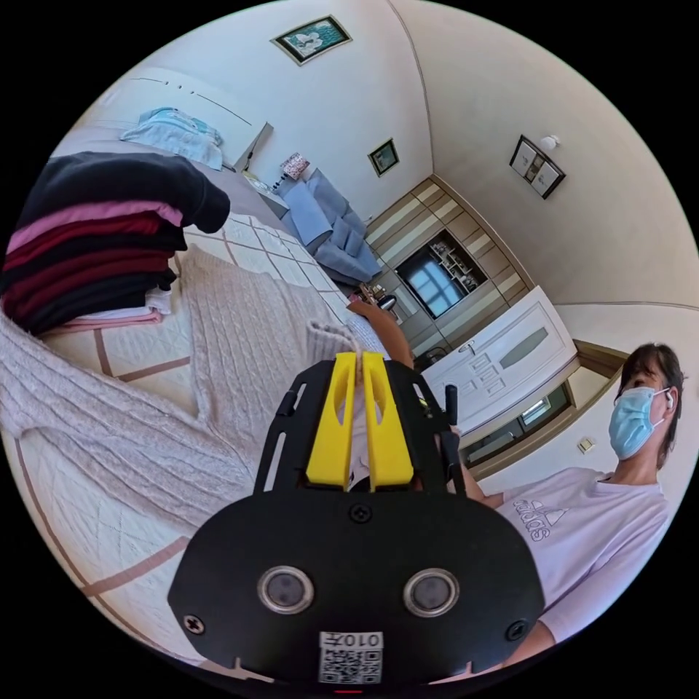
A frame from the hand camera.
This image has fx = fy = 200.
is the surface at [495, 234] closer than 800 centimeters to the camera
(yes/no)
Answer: yes
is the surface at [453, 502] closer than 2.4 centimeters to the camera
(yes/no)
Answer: no
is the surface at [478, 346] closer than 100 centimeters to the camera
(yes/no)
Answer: no
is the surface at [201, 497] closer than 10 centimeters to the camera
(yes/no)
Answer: no
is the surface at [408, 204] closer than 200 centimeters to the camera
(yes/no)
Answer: no
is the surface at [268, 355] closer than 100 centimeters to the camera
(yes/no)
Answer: yes
